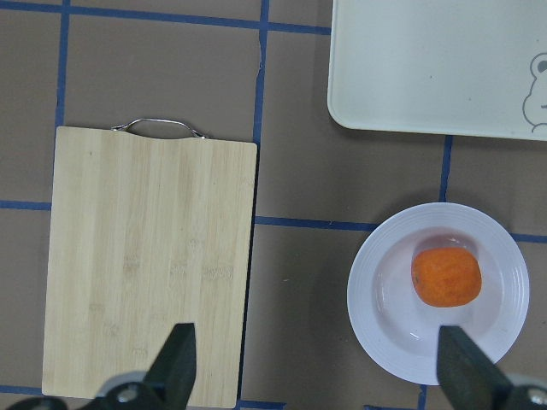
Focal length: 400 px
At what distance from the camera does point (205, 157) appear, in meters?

Point (205, 157) has a depth from the camera of 0.494 meters.

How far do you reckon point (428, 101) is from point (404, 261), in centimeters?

Going straight from point (428, 101) to point (404, 261) covers 20.6 centimeters.

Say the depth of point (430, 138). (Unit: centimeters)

The z-distance from the camera to point (430, 138) is 50.3 centimeters.

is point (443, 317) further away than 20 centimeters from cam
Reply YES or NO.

YES

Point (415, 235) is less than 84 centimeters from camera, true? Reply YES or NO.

YES

